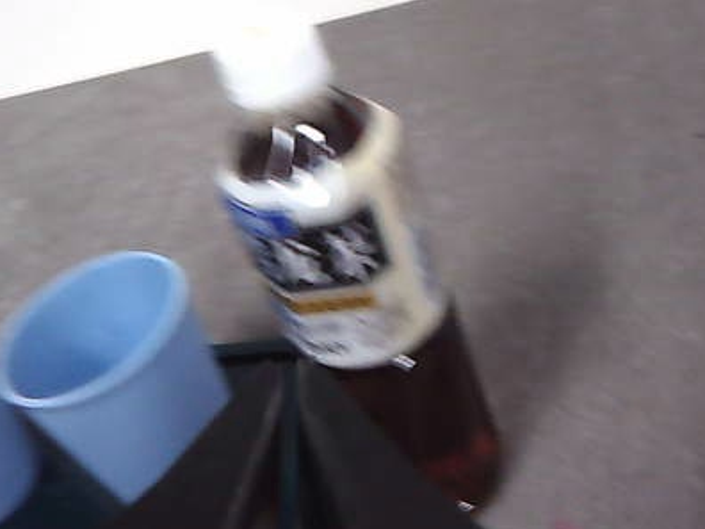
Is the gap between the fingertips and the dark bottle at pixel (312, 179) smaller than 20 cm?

yes

